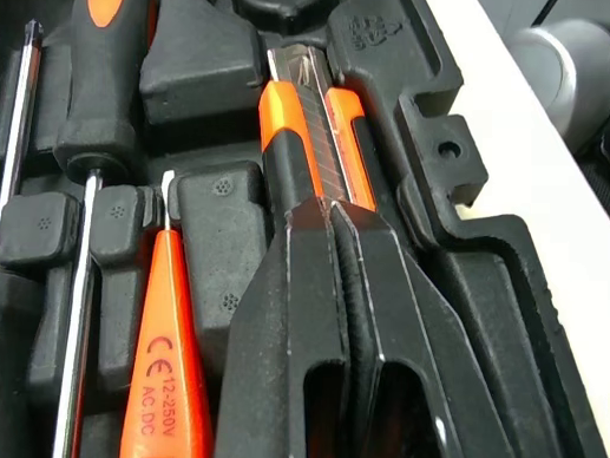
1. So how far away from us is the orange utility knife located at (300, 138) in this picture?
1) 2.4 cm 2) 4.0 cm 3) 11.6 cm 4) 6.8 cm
3)
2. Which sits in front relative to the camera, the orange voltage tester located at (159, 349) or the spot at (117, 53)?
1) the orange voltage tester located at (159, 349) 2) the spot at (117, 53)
1)
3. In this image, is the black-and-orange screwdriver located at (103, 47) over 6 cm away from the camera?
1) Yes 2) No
1)
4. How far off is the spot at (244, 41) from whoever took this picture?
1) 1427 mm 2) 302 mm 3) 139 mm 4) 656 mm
3)
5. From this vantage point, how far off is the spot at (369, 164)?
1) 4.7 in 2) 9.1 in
1)
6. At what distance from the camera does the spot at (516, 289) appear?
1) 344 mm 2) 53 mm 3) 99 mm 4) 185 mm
3)
